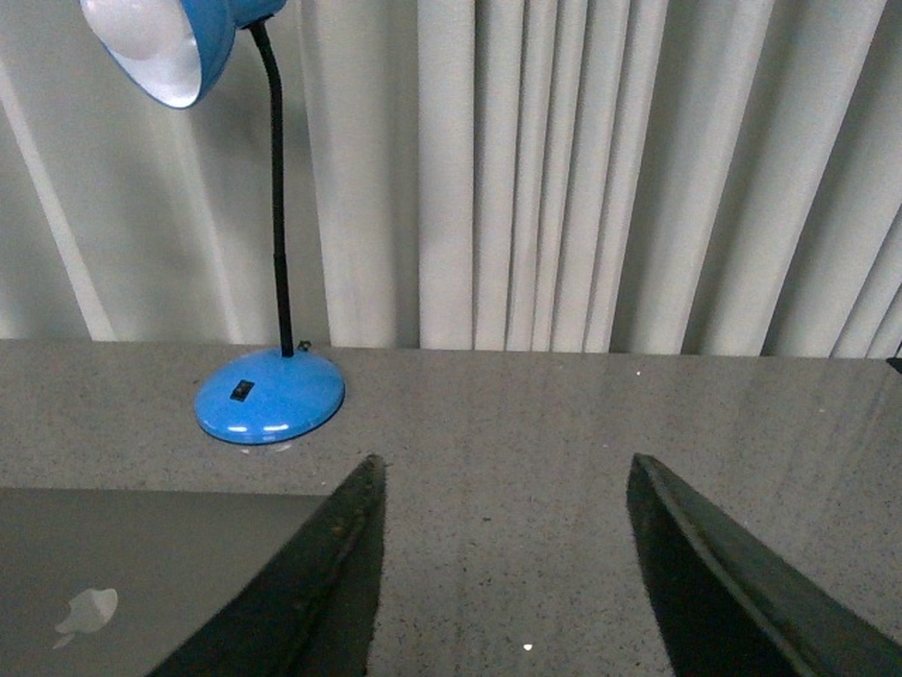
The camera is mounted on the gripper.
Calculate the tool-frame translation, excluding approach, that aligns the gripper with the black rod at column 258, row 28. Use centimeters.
15.3 cm left and 6.6 cm up
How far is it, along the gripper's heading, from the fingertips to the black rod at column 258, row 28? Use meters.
0.400 m
